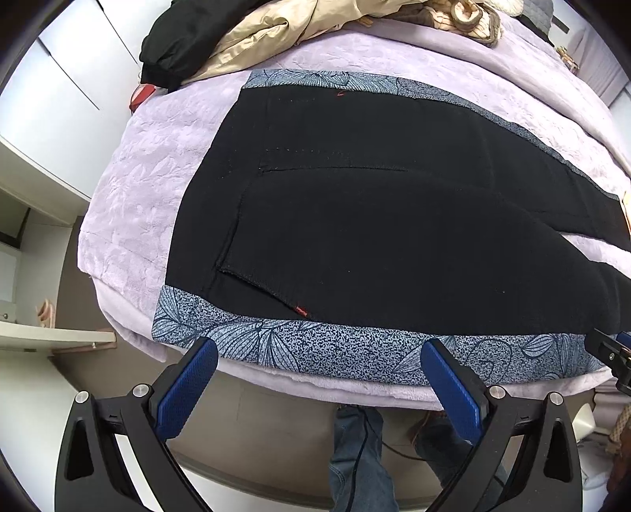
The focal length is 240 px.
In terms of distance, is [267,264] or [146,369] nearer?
[267,264]

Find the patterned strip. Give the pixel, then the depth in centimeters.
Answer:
[355,354], 16.1 centimeters

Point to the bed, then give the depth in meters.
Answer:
(130,189), 0.228 meters

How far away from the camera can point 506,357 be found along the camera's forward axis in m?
0.143

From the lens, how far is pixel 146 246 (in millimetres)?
208

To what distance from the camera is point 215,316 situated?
0.180 meters

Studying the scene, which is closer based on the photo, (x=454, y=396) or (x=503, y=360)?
(x=454, y=396)

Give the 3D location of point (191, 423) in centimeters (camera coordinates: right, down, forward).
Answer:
(-47.3, 58.8, 69.4)

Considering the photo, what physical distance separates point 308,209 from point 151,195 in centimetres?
18.8

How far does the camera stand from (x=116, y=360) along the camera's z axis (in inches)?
29.01

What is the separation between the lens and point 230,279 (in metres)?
0.191

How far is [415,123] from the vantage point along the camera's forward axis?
218 millimetres

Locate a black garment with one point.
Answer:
(185, 43)

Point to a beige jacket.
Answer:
[272, 31]

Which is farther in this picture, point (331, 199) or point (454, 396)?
point (331, 199)

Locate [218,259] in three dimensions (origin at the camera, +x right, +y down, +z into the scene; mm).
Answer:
(-83, -8, 194)

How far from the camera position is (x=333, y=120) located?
0.733 ft

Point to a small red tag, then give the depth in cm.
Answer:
(301, 310), 17.9 cm

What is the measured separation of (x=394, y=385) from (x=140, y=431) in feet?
0.573

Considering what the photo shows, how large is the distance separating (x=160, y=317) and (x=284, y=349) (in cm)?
11.4

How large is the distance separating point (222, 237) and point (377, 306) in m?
0.141

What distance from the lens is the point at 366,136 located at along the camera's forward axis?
0.217 metres
